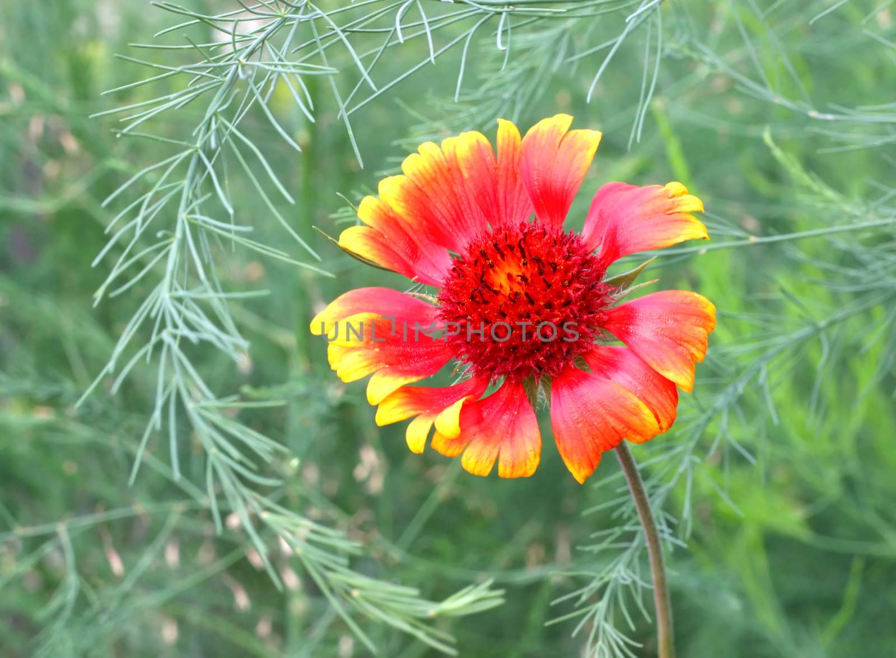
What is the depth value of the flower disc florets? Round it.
22 cm
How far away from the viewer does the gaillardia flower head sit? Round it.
22 cm
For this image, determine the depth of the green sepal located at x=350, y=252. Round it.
21 cm
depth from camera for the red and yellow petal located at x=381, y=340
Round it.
21 cm
